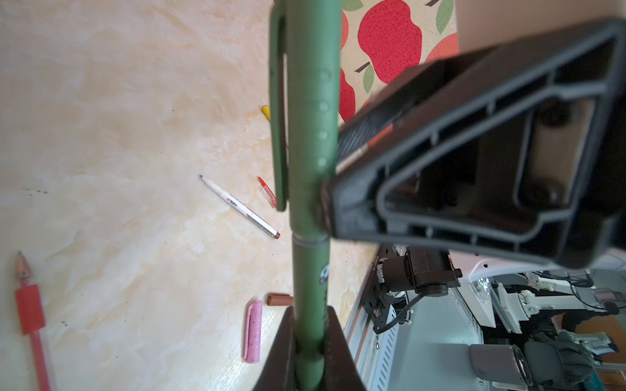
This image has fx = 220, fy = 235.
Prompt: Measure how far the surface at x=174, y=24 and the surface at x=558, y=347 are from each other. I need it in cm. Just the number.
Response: 326.4

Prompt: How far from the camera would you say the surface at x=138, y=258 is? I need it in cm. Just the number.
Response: 21.0

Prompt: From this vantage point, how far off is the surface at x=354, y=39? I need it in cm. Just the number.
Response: 60.4

